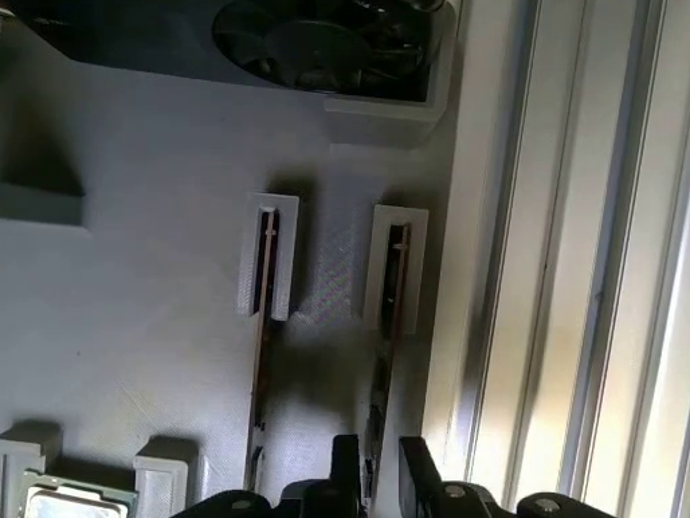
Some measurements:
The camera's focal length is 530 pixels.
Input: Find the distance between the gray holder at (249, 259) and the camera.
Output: 14.8 centimeters
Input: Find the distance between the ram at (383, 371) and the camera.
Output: 16.8 centimeters
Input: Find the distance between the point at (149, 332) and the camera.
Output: 17.0 centimeters
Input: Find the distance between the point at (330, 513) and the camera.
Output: 9.9 centimeters
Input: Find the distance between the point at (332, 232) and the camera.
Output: 16.9 centimeters
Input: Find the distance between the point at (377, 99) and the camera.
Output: 13.3 centimeters
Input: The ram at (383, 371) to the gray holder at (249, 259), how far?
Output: 5.6 centimeters
